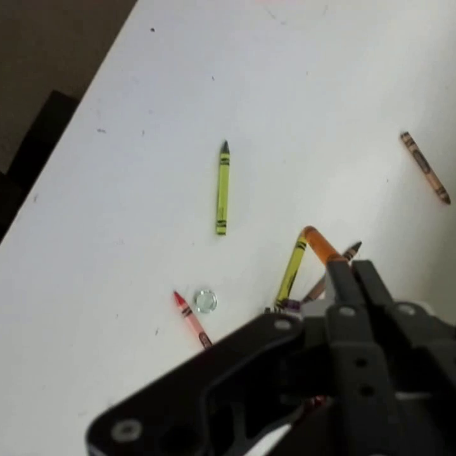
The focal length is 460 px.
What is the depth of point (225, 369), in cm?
10.0
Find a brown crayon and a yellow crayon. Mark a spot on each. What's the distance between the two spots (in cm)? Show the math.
Brown crayon: at (407, 140), depth ≈ 48.4 cm
Yellow crayon: at (224, 151), depth ≈ 44.6 cm
Difference across the image ≈ 18.8 cm
Depth difference = 48.4 − 44.6 = 3.8 cm
Total distance = √(difference across the image² + depth difference²) = √(18.8² + 3.8²) = 19.2 cm
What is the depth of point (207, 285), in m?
0.431
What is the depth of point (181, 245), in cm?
43.1
